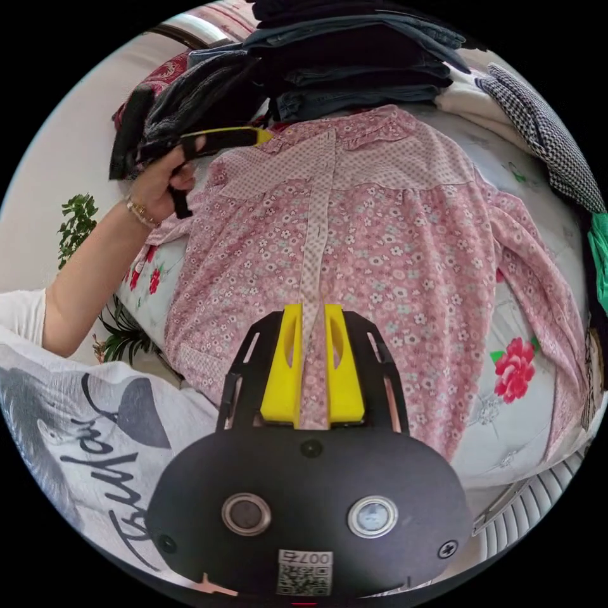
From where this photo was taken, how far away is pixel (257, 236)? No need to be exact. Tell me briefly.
Approximately 286 mm.
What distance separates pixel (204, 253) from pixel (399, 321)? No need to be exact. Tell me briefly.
approx 390 mm
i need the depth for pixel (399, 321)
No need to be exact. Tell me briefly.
The camera is 188 mm from pixel (399, 321).
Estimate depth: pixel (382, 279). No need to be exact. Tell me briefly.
I'd say 201 mm.
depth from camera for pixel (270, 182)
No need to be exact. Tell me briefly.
That's 298 mm.
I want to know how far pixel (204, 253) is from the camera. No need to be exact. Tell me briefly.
Pixel (204, 253) sits about 342 mm away.
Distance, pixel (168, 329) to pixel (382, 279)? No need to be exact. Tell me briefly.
~467 mm
